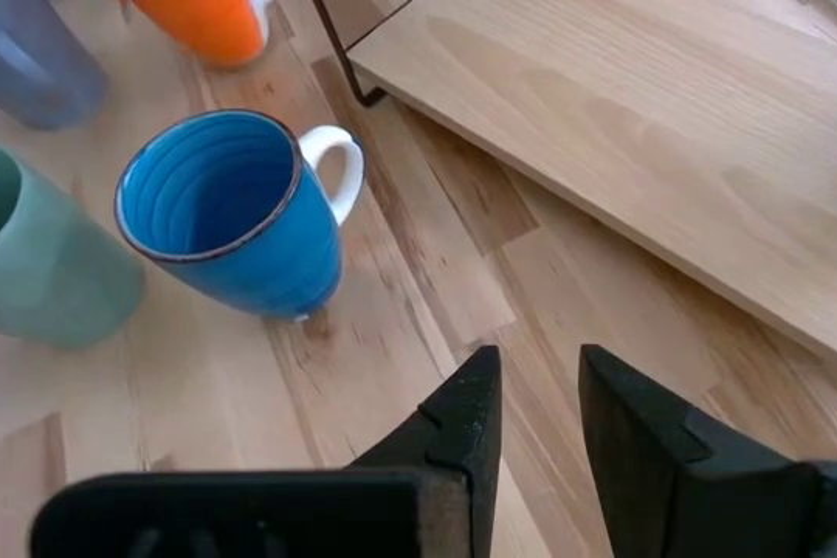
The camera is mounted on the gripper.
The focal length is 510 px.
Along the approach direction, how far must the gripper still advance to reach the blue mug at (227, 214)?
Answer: 18.7 cm.
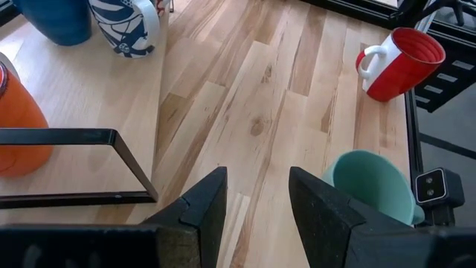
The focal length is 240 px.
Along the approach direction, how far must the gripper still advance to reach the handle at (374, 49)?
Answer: 31.6 cm.
